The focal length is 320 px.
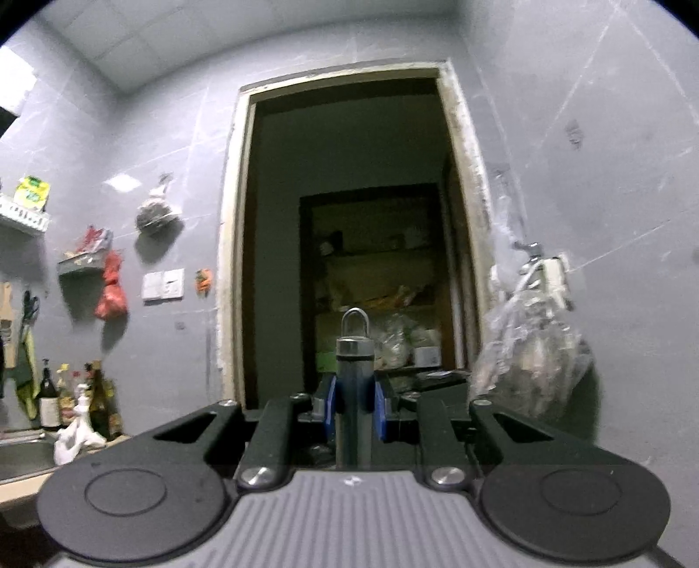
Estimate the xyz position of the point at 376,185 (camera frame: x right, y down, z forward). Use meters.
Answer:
(0.157, -0.783, 2.091)

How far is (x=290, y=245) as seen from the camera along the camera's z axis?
211.3 centimetres

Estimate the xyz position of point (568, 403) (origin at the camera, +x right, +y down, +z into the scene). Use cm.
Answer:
(46.7, 22.1, 56.4)

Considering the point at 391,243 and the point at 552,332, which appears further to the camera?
the point at 391,243

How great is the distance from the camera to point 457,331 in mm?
1913

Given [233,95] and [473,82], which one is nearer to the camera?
[473,82]

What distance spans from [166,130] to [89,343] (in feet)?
2.938

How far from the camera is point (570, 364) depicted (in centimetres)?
43.6

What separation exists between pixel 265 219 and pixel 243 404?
154.9 cm

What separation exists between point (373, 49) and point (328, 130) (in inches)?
35.99

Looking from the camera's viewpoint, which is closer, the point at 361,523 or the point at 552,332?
the point at 361,523

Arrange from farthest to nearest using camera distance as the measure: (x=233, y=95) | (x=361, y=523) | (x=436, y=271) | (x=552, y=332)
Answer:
(x=436, y=271) → (x=233, y=95) → (x=552, y=332) → (x=361, y=523)

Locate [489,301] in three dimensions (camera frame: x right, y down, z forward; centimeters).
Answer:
(35.8, 0.1, 79.7)

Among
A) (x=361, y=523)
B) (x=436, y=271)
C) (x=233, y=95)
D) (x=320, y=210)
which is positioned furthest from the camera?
(x=320, y=210)

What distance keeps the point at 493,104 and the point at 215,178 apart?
0.933m

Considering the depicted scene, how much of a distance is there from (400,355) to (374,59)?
64.73 inches

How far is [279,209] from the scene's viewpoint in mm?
2147

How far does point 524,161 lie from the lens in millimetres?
701

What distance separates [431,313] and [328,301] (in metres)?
0.670

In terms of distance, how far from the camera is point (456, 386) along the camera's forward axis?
3.735ft

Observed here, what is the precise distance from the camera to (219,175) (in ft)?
3.081

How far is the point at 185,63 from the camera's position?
3.537 ft

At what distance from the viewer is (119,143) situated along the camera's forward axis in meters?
1.058
